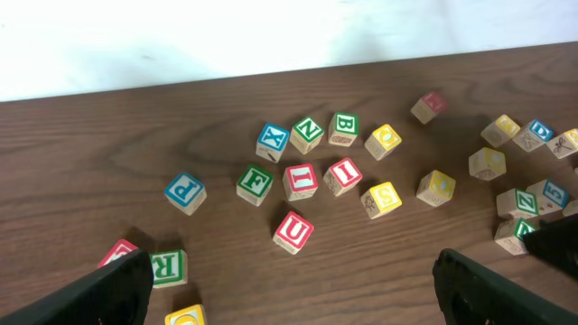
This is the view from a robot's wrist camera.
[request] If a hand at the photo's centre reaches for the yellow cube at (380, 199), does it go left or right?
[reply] Right.
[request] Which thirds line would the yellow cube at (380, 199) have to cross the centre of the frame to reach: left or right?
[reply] Left.
